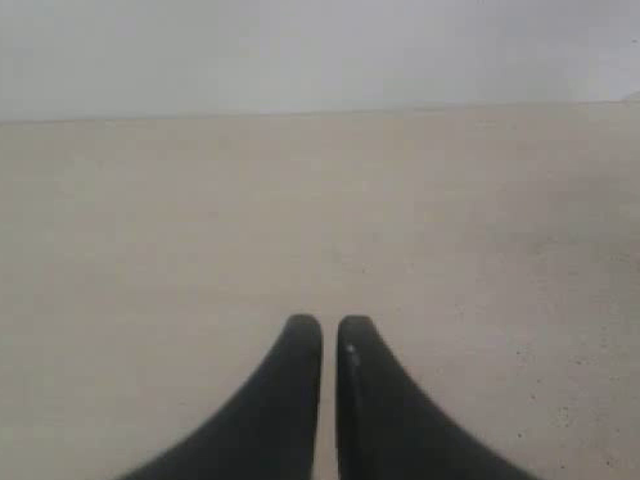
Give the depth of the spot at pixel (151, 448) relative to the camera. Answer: Approximately 31.5 centimetres.
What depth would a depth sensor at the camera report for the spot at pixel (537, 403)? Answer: It's about 32.4 centimetres away.
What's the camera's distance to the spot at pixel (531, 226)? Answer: Around 46.3 centimetres.
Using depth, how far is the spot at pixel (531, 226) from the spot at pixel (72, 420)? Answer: Straight line: 32.6 centimetres.
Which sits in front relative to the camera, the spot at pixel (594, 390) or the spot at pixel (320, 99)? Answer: It's the spot at pixel (594, 390).
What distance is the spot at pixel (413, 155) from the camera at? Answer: It's about 57.2 centimetres away.
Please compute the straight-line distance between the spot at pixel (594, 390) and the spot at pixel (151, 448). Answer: Roughly 22.5 centimetres in a straight line.
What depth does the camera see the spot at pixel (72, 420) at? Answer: The camera is 33.1 centimetres from the spot at pixel (72, 420).
